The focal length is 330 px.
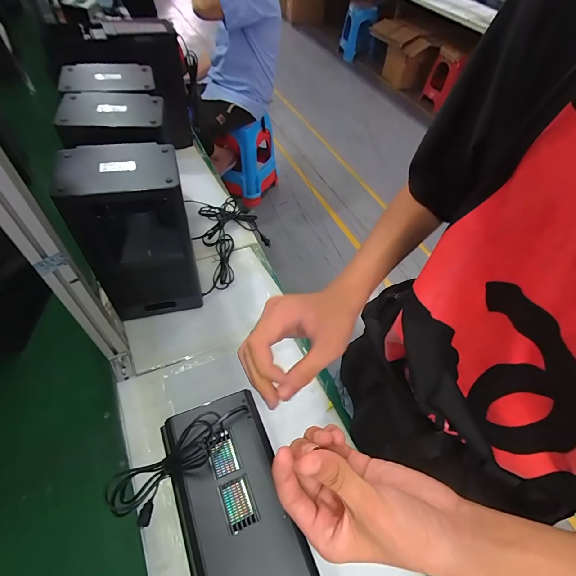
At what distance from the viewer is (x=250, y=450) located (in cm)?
47.5

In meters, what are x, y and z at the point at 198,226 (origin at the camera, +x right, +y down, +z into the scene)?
(-0.275, -0.189, 1.038)

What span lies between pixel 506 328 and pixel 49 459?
2.530ft

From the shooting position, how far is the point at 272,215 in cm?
209.0

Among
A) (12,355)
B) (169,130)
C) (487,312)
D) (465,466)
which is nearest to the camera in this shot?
(487,312)

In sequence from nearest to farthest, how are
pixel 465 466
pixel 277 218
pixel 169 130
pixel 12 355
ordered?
1. pixel 465 466
2. pixel 12 355
3. pixel 169 130
4. pixel 277 218

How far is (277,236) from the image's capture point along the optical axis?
6.480ft

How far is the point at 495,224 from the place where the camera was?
0.27 meters

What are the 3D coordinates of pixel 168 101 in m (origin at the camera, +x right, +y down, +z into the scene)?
(-0.398, -0.621, 1.139)

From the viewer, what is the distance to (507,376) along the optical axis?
257mm

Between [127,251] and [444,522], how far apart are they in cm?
63.5

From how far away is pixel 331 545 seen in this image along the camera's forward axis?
223 millimetres

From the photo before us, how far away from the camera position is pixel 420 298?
0.33m

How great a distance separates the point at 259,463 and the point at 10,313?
1.775ft

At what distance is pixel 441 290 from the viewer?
1.043ft

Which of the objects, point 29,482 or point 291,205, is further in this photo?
point 291,205

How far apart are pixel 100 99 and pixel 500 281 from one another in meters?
0.81

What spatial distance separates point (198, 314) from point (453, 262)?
2.109 ft

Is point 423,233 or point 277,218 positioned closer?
point 423,233

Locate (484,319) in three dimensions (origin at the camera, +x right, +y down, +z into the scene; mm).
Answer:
(168, 27, 280)

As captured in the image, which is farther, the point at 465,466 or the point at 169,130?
the point at 169,130

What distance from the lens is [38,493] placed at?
1.986 ft

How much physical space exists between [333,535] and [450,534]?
0.251 ft
